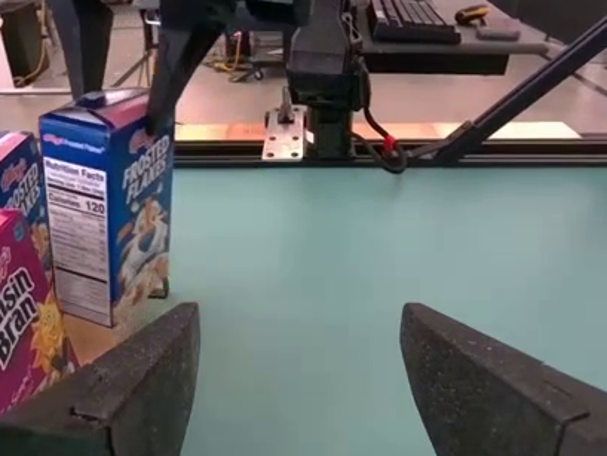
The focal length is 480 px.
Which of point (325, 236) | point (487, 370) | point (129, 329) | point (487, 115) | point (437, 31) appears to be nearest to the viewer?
point (487, 370)

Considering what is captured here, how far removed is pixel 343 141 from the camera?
23.60 inches

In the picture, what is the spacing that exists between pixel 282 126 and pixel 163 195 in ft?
1.293

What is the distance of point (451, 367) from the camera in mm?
85

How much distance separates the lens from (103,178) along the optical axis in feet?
0.752

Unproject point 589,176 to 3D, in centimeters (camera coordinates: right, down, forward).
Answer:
(33.5, -6.1, 59.9)

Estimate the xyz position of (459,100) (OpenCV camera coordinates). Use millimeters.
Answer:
(305, -253, 990)

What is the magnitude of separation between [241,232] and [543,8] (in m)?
3.785

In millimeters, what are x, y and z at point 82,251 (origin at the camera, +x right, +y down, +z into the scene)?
(-122, 13, 253)

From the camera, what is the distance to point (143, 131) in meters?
0.252

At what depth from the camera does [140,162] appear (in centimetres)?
25.3

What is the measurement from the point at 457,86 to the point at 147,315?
0.845 metres

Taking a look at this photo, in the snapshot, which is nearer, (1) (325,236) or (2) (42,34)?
(1) (325,236)

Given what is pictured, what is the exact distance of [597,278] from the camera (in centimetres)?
44.2

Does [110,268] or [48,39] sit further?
[48,39]

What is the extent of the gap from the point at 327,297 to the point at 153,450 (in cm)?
34.1

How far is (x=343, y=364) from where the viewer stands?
0.348 m

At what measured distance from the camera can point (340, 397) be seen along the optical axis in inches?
12.74

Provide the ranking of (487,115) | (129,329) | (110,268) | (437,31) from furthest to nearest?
(437,31) > (487,115) > (129,329) > (110,268)

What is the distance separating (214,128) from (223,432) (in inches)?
19.72

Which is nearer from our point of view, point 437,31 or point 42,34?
point 437,31

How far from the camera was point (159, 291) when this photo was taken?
40.5cm

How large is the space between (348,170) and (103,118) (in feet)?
1.333
